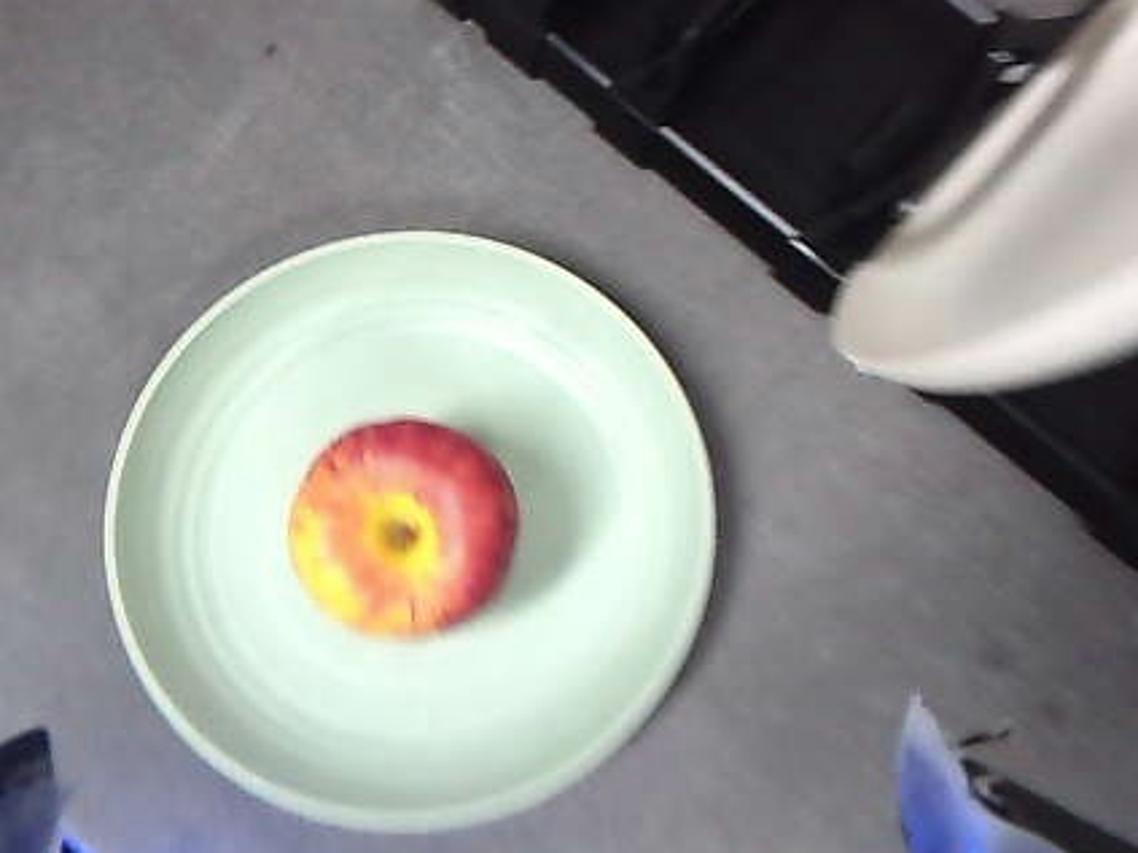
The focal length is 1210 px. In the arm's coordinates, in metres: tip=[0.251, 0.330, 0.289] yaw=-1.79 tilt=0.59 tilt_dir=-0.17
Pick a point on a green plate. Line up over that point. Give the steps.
Green plate: pixel (456, 725)
Spot straight below the gripper: (509, 791)
Error right in the image ≈ -0.018 m
Error up in the image ≈ 0.022 m
Image right, in the arm's axes = (cos(yaw), sin(yaw)) = (cos(-1.79), sin(-1.79)) = (-0.217, -0.976)
Image up, in the arm's axes = (-sin(yaw), cos(yaw)) = (0.976, -0.217)
Move = error right * image right + error up * image up = -0.018 * (-0.217, -0.976) + 0.022 * (0.976, -0.217) = (0.025, 0.013) m
Goal = tip + move = (0.251, 0.330) + (0.025, 0.013) = (0.276, 0.343) m
Distance to move = sqrt(0.025^2 + 0.013^2) = 0.028 m
Lined up already (within 0.02 m)? 0.028 >= 0.02, so no
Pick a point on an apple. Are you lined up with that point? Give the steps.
Apple: pixel (402, 509)
Spot straight below the gripper: (509, 791)
Error right in the image ≈ -0.032 m
Error up in the image ≈ 0.079 m
Image right, in the arm's axes = (cos(yaw), sin(yaw)) = (cos(-1.79), sin(-1.79)) = (-0.217, -0.976)
Image up, in the arm's axes = (-sin(yaw), cos(yaw)) = (0.976, -0.217)
Move = error right * image right + error up * image up = -0.032 * (-0.217, -0.976) + 0.079 * (0.976, -0.217) = (0.084, 0.014) m
Goal = tip + move = (0.251, 0.330) + (0.084, 0.014) = (0.335, 0.344) m
Distance to move = sqrt(0.084^2 + 0.014^2) = 0.085 m
Lined up (within 0.02 m)? 0.085 >= 0.02, so no
